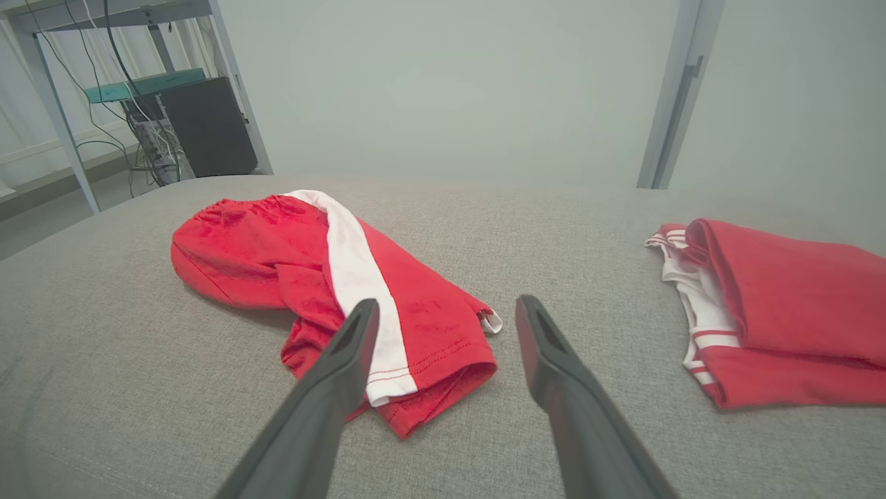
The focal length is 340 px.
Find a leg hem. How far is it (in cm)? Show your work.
Position in the image: (443, 387)
Edges: (387, 421), (489, 348)
Size in the image = √((489 − 387)² + (421 − 348)²) = 125 px
Real size ≈ 7.1 cm
Depth = focal length × real size / size in the image = 340 × 7.1 / 125 = 19.3 cm
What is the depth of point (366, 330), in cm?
9.0
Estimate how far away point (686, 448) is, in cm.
18.3
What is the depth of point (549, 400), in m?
0.082
